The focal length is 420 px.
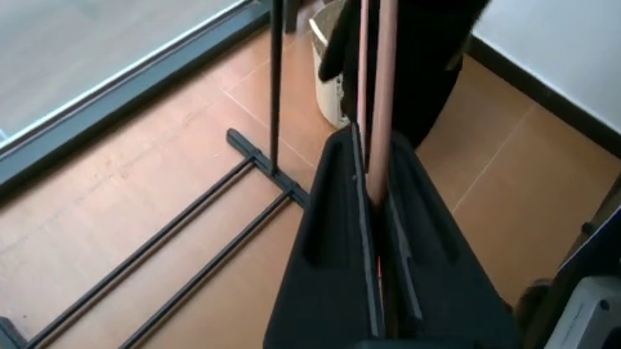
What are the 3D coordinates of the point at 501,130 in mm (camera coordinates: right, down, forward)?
(647, -148, 1375)

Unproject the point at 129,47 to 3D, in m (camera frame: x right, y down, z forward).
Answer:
(-0.549, -0.390, 1.295)

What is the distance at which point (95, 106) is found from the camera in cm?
125.5

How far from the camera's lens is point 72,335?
3.301ft

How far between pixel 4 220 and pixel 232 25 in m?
0.88

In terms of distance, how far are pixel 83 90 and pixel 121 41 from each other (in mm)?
186

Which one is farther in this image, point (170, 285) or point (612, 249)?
point (170, 285)

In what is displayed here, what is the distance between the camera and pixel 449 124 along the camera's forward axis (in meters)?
1.37

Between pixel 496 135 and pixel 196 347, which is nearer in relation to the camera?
pixel 196 347

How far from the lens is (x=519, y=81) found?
1.44 m

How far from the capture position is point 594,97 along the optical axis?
1.29 meters

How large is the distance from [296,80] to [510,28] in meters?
0.74

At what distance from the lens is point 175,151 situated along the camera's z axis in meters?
1.24

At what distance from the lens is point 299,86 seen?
140.7cm

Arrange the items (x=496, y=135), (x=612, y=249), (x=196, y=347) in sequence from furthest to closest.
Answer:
(x=496, y=135), (x=196, y=347), (x=612, y=249)

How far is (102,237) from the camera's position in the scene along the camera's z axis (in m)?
1.11

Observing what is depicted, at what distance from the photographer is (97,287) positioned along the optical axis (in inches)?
41.23

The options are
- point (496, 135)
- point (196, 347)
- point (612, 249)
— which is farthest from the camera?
point (496, 135)

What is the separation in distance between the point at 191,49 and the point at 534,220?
121.0cm

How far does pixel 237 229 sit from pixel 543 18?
1.12m

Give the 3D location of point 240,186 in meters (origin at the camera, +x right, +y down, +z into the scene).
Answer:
(-0.197, 0.032, 1.210)

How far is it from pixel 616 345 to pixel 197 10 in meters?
1.41

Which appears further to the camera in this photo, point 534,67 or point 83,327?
point 534,67
